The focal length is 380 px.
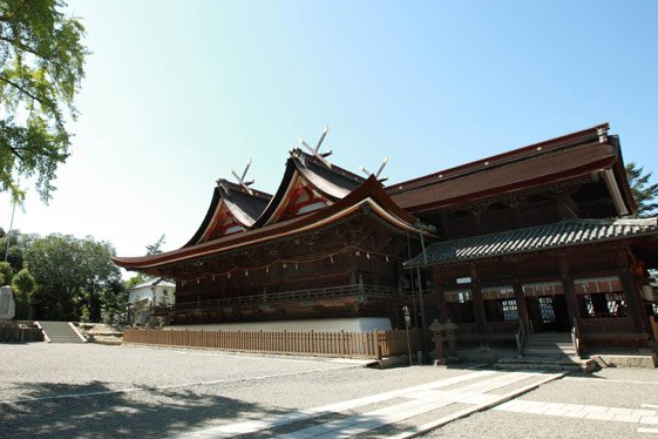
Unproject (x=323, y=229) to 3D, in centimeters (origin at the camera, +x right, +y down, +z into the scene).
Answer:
(-25, 44, 1701)

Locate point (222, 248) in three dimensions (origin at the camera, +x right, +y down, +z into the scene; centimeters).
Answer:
(-582, 157, 2108)

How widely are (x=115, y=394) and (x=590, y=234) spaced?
1484 centimetres

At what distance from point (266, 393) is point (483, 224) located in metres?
13.1

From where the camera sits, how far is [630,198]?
18821mm

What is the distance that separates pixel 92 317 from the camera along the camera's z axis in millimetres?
52692

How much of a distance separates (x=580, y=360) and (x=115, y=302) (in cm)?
4907

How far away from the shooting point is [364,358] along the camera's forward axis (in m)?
14.3

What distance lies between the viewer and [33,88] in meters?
11.3

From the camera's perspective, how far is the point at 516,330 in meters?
15.1

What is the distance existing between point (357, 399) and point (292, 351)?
8.73 m

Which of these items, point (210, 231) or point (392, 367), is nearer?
point (392, 367)

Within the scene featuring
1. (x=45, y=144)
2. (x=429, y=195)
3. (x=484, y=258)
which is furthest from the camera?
(x=429, y=195)

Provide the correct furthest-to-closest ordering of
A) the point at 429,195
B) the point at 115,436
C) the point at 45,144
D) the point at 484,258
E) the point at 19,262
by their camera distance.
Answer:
the point at 19,262 > the point at 429,195 > the point at 484,258 > the point at 45,144 > the point at 115,436

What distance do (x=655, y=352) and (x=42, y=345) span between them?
2956 centimetres

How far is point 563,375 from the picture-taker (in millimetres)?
11379

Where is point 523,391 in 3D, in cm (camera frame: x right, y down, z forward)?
(451, 398, 878)

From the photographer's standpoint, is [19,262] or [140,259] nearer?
[140,259]

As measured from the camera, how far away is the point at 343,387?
32.1 ft

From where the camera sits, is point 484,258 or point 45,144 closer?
point 45,144

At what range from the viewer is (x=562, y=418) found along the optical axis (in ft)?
21.0

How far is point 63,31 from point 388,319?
16470mm

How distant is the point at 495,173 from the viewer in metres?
20.1
